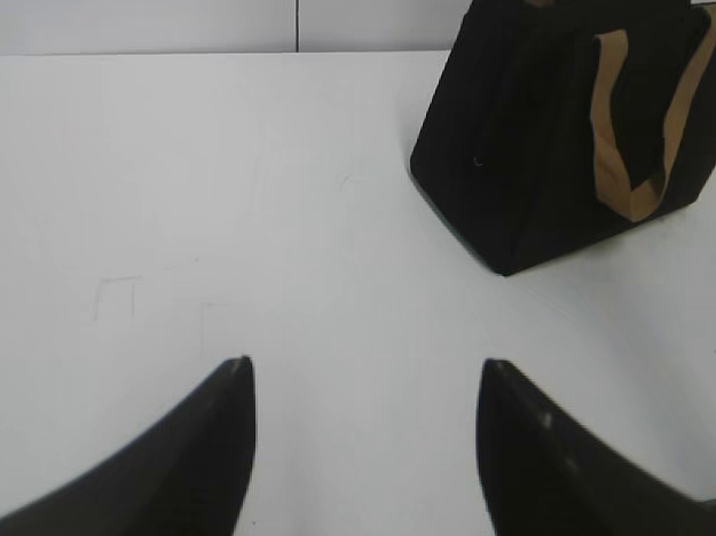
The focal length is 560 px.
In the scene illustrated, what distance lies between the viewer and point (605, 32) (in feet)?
1.24

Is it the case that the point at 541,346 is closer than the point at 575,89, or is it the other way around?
the point at 575,89

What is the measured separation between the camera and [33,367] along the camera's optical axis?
0.40 metres

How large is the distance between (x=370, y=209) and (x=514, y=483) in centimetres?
43.6

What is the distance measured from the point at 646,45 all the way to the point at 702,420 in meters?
0.27

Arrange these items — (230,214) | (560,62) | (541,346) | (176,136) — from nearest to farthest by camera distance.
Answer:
1. (560,62)
2. (541,346)
3. (230,214)
4. (176,136)

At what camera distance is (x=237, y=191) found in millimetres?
528

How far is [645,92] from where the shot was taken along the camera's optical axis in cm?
41.7

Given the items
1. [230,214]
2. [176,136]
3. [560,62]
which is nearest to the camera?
[560,62]

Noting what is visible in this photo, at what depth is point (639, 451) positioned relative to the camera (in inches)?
15.20

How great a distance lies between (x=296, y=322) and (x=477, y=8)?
0.908 feet

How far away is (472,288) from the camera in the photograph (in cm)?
47.0

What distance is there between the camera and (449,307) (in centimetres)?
45.5

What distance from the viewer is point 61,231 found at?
482 millimetres

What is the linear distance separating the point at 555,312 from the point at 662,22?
0.22 meters

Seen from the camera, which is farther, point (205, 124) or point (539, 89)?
point (205, 124)

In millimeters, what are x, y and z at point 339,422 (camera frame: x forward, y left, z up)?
(386, 12, -104)

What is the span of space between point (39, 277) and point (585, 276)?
448mm

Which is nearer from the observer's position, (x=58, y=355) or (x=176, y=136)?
(x=58, y=355)

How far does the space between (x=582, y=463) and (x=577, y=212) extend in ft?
1.36

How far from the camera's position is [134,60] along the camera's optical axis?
66.6 centimetres

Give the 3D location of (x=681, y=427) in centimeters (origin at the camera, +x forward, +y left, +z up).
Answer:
(39.9, -22.4, -11.0)

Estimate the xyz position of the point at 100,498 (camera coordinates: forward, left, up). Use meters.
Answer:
(0.071, 0.032, -0.028)
